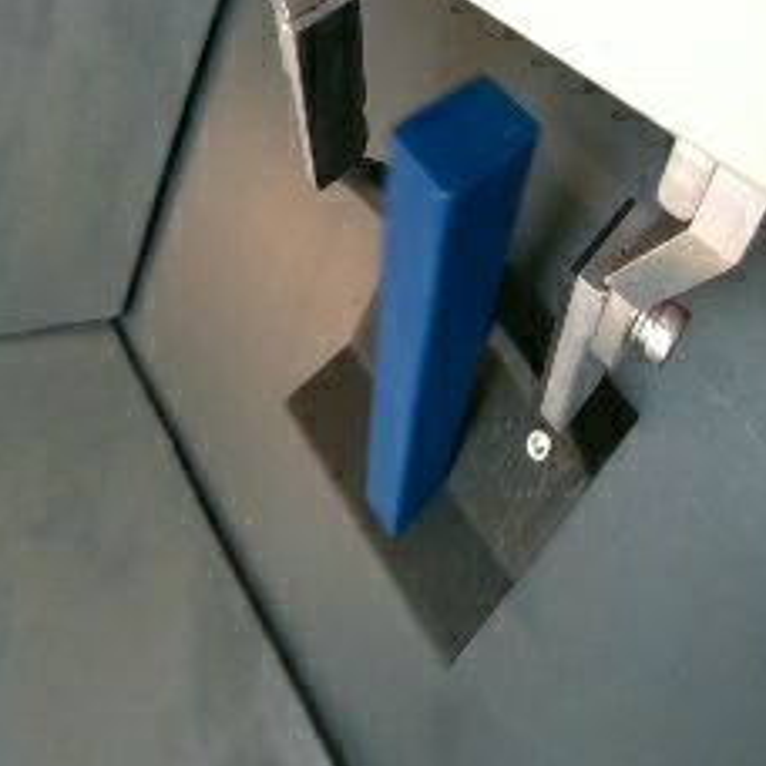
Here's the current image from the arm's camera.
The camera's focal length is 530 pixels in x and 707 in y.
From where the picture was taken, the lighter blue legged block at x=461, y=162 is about 4.5 inches away.
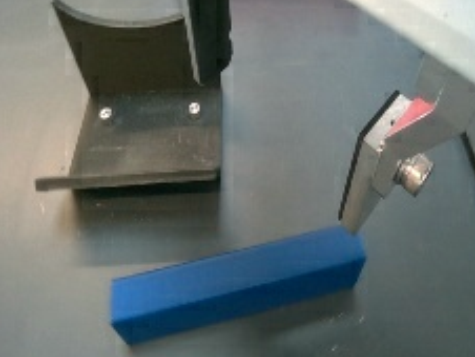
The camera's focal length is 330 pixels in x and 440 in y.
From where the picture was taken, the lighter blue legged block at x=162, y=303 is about 7.2 inches away.
